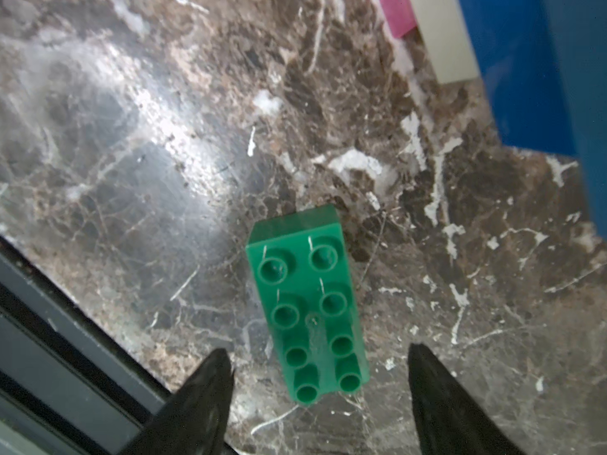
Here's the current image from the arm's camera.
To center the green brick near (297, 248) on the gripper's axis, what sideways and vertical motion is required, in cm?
0.8 centimeters to the left, then 3.5 centimeters up.
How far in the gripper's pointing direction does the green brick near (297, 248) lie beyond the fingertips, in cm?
Roughly 1.2 centimeters.
